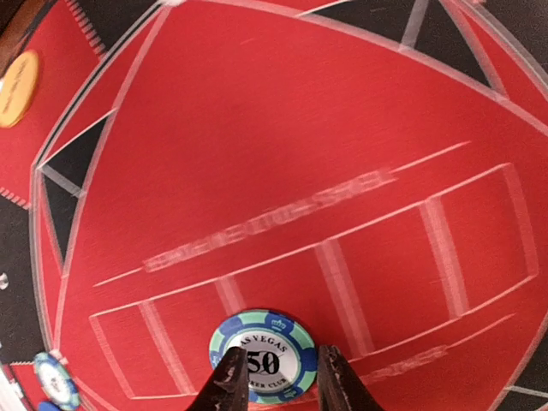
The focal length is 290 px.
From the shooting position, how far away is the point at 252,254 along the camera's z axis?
0.317 ft

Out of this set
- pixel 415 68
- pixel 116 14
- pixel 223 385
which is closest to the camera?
pixel 223 385

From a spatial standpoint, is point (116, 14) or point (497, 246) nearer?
point (497, 246)

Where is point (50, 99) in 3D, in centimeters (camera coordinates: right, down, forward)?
(-12.1, -5.5, 11.6)

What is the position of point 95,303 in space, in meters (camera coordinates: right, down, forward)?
(-0.083, 0.046, 0.109)

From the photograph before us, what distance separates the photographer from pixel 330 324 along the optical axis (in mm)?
92

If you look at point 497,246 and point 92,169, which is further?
point 92,169

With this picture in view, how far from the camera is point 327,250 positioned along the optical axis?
9.3 centimetres

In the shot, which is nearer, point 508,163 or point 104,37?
point 508,163

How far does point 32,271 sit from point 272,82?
157 mm

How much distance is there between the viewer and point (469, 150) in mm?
84

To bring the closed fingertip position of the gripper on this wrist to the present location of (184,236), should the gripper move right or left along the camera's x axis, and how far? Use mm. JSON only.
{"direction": "left", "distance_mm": 35}

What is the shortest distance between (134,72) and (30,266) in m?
0.120

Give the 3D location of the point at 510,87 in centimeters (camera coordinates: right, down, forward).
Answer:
(8.9, -4.4, 8.0)

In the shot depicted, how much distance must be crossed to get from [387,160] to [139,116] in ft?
0.310

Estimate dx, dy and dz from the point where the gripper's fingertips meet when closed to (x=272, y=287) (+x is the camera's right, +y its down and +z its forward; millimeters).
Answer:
(-3, -26, 4)

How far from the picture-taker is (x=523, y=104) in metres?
0.079

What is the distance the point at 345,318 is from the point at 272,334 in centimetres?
2.5

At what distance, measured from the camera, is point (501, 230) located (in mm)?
82

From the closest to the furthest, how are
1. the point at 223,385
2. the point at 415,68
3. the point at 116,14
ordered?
the point at 223,385 → the point at 415,68 → the point at 116,14

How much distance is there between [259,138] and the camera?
0.096m

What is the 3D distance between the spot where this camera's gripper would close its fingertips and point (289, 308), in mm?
19

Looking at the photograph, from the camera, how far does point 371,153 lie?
9.0 centimetres

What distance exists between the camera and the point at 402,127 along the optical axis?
88mm

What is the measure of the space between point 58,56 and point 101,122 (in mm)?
65

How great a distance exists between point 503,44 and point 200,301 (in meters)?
0.157

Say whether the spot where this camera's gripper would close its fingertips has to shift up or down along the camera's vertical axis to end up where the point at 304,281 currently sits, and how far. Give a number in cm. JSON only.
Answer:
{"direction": "up", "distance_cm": 2.9}
